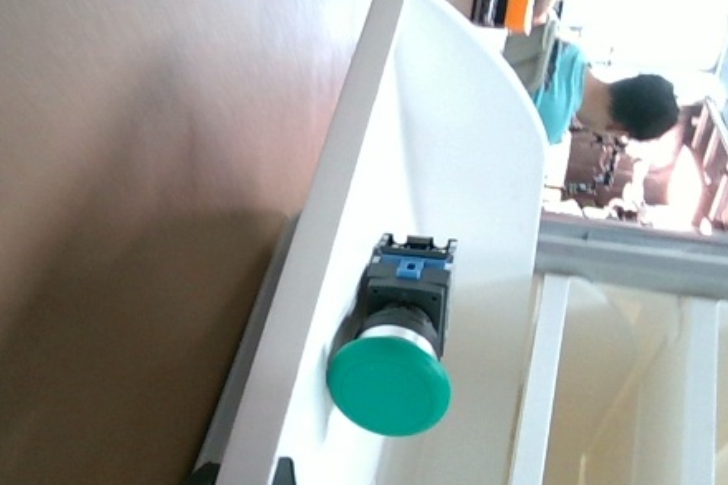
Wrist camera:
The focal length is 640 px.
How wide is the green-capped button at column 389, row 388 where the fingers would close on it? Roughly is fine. 4 centimetres
